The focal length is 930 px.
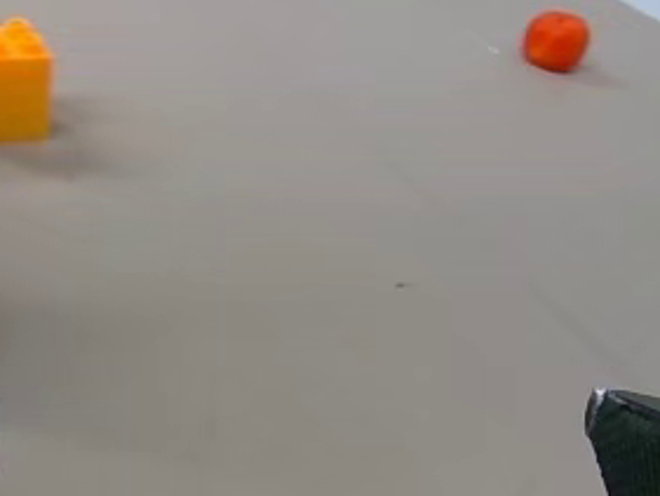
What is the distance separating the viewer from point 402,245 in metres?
0.383

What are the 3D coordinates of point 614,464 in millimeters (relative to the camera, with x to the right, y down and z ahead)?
(29, 23, 100)

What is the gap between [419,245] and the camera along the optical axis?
0.386m

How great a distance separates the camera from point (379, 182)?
1.398 ft

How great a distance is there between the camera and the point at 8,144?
1.228 feet

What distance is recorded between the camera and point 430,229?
15.77 inches

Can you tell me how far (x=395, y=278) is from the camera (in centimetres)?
36.2

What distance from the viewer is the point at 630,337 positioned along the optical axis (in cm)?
36.6

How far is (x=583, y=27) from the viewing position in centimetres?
62.5

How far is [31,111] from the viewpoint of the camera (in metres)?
0.371
